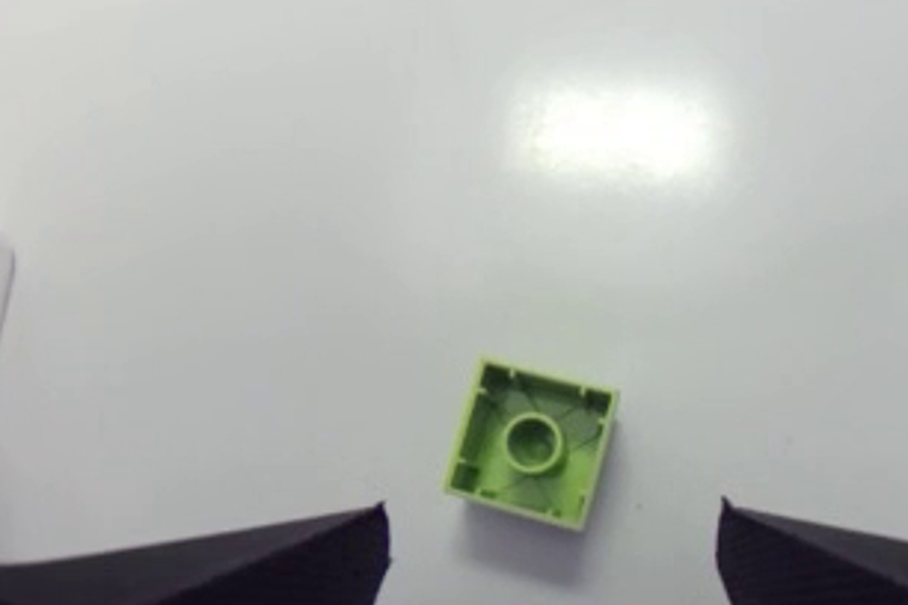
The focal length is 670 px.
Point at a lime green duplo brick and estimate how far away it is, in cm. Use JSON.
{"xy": [535, 428], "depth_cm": 15.2}
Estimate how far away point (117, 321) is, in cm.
18.8
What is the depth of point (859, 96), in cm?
18.1
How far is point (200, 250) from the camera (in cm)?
19.0
